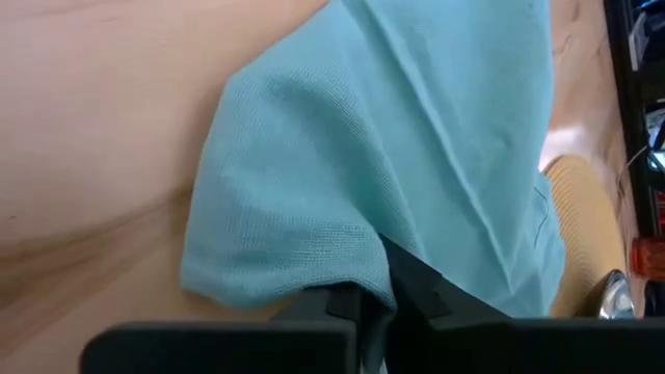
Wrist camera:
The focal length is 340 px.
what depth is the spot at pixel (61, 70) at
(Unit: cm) Approximately 7.0 centimetres.
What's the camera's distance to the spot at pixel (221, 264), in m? Approximately 0.085 metres.
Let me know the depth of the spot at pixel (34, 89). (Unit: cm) Approximately 6.7 centimetres.
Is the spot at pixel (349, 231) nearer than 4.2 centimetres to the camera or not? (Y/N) N.
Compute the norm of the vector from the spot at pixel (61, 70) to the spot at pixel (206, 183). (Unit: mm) Approximately 37 millimetres.
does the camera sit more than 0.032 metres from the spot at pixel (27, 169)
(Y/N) Y.
